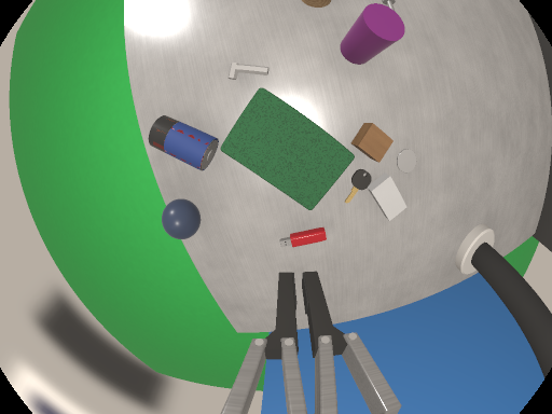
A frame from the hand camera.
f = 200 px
Operator: If I'm looking through this camera, how far away is the hex key @ (246, 69)?
Robot: 0.145 metres.
Operator: between the plug @ (304, 237) and the sponge @ (287, 149) which is further from camera
Robot: The plug.
Operator: Does the block @ (387, 196) fall at a range of less than 0.43 metres from the camera? Reply YES or NO.
Robot: YES.
Operator: Quick one: depth of the spot at (359, 206)?
Robot: 0.198 metres.
